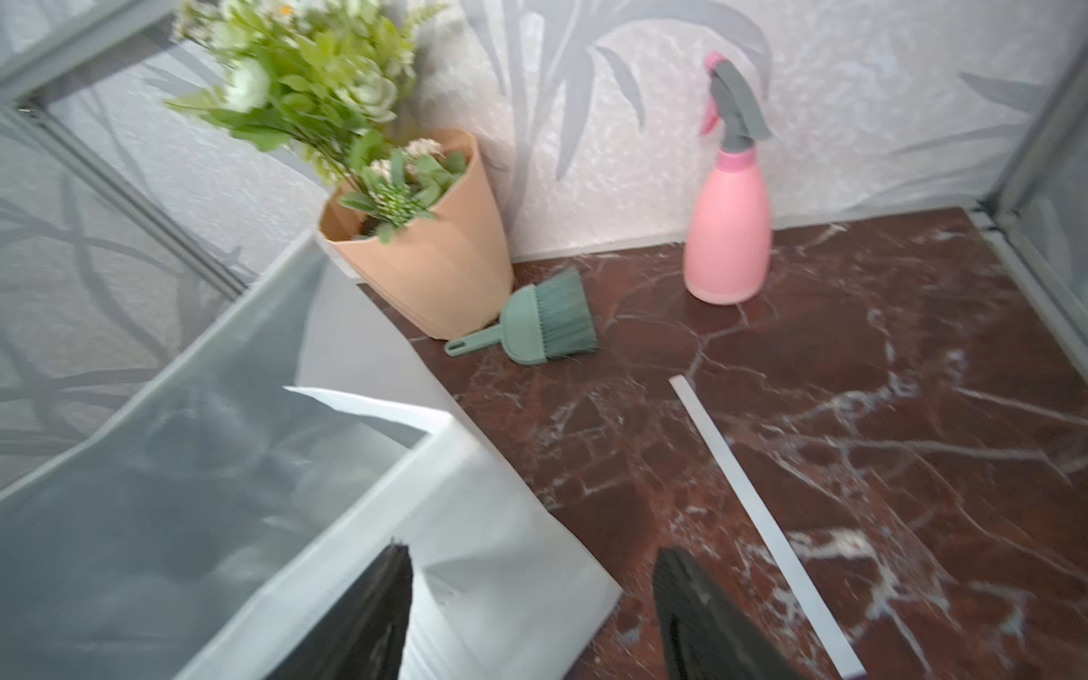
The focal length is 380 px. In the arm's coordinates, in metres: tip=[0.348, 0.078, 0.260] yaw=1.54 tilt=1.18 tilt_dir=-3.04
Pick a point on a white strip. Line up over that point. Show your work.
White strip: at (765, 529)
Where the gripper would land: (643, 646)
Gap right in the picture ≈ 0.105 m
Gap up in the picture ≈ 0.067 m
Picture right, in the arm's axes = (cos(yaw), sin(yaw)) = (cos(1.54), sin(1.54)) = (0.031, 1.000)
Picture up, in the arm's axes = (-sin(yaw), cos(yaw)) = (-1.000, 0.031)
Move = gap right × picture right + gap up × picture up = 0.105 × (0.031, 1.000) + 0.067 × (-1.000, 0.031) = (-0.064, 0.107) m
New position = tip + move = (0.348, 0.078) + (-0.064, 0.107) = (0.284, 0.185) m
Distance to move = √((-0.064)² + 0.107²) = 0.125 m
Lined up to begin with (within 0.02 m)? 0.125 ≥ 0.02, so no
